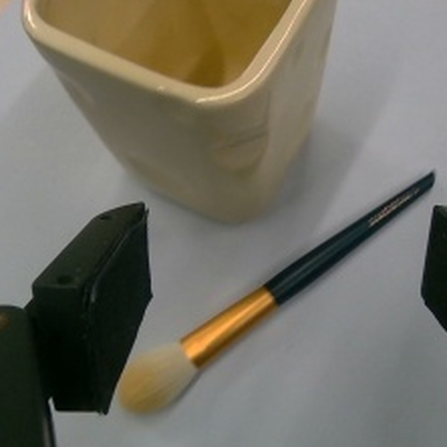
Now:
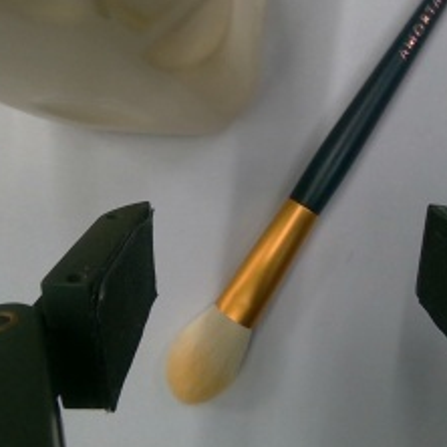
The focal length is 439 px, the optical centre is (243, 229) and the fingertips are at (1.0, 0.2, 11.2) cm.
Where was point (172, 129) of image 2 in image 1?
[201, 207]
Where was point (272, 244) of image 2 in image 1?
[237, 314]
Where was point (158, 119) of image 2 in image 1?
[197, 195]
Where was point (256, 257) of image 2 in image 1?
[222, 318]
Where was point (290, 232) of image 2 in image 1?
[253, 310]
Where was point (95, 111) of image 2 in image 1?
[160, 173]
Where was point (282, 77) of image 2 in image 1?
[289, 206]
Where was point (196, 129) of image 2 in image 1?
[219, 214]
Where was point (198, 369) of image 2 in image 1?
[145, 381]
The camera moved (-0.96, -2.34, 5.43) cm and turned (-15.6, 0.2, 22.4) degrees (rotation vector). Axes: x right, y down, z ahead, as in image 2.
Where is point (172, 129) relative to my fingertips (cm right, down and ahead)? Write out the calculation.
Match in image 1: (201, 207)
Lens distortion: small
With the camera's turn undone = (201, 207) rotated by (15.6, -0.2, -22.4) degrees = (168, 105)
Disparity in y = 105 - 129 = -24 px
Pixels from centre = 105 - 229 = -124 px
Depth = (focal length * move down - pixels from centre * move ahead) / disparity = (439 * (-2.34) - (-124) * 5.43) / (-24) = (-1027.26 - (-673.32)) / (-24) = -353.94 / (-24) = 14.7 cm
Right of the camera = (x - centre x) * depth / focal length = (172 - 243) * 14.7 / 439 = -2.4 cm
Down from the camera = (y - centre y) * depth / focal length = (129 - 229) * 14.7 / 439 = -3.3 cm
Offset = (right, down, depth) - fingertips = (-2.4, -3.3, 14.7) - (1.0, 0.2, 11.2) = (-3.4, -3.5, 3.5) cm
If I closed now, would that point be between the fingertips? no
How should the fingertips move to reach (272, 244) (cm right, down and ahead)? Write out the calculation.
Match in image 1: (237, 314)
Lens distortion: small
With the camera's turn undone = (237, 314) rotated by (15.6, -0.2, -22.4) degrees = (245, 193)
Disparity in y = 193 - 244 = -51 px
Pixels from centre = 193 - 229 = -36 px
Depth = (focal length * move down - pixels from centre * move ahead) / disparity = (439 * (-2.34) - (-36) * 5.43) / (-51) = (-1027.26 - (-195.48)) / (-51) = -831.78 / (-51) = 16.3 cm
Right of the camera = (x - centre x) * depth / focal length = (272 - 243) * 16.3 / 439 = 1.1 cm
Down from the camera = (y - centre y) * depth / focal length = (244 - 229) * 16.3 / 439 = 0.6 cm
Offset = (right, down, depth) - fingertips = (1.1, 0.6, 16.3) - (1.0, 0.2, 11.2) = (0.1, 0.4, 5.1) cm
If I closed now, would that point be between the fingertips? no
